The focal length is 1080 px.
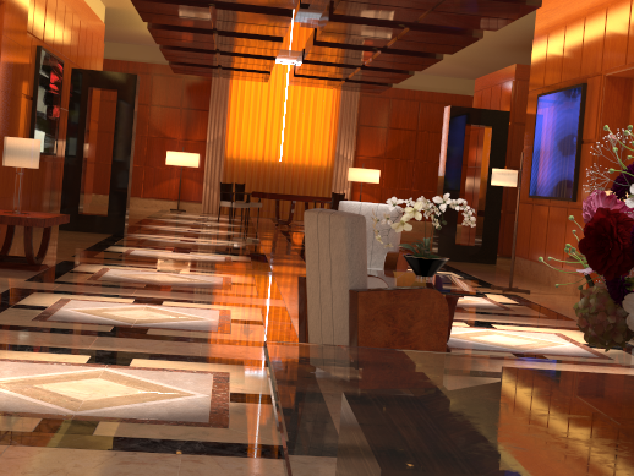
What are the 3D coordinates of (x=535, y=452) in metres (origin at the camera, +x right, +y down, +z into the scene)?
(0.33, 0.32, 1.61)

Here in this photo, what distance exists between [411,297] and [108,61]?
2373cm

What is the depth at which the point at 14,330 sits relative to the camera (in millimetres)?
7010

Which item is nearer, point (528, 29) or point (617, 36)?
point (617, 36)

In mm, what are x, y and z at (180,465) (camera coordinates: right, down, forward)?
(-513, 860, 4166)

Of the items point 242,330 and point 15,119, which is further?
point 15,119

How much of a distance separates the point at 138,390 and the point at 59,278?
16.5 ft

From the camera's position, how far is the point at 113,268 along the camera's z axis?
11597mm

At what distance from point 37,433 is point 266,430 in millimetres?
973

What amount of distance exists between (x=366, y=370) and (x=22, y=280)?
8059 millimetres

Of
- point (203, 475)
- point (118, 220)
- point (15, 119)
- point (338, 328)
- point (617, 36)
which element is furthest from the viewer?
point (118, 220)

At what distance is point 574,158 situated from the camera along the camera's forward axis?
1311 centimetres

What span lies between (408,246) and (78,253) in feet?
20.9

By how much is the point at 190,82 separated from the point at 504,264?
43.3 feet

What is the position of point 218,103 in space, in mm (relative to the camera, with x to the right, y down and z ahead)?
(-2542, -3494, 28249)

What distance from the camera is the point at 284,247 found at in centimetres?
1729

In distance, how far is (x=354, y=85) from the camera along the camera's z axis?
2390cm

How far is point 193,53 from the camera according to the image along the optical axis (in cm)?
2044

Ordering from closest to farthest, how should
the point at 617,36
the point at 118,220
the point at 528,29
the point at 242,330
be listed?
the point at 242,330 < the point at 617,36 < the point at 118,220 < the point at 528,29

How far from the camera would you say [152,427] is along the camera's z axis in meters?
4.73

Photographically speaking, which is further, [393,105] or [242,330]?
[393,105]

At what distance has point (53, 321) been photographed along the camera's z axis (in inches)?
298

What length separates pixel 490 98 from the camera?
20960 millimetres
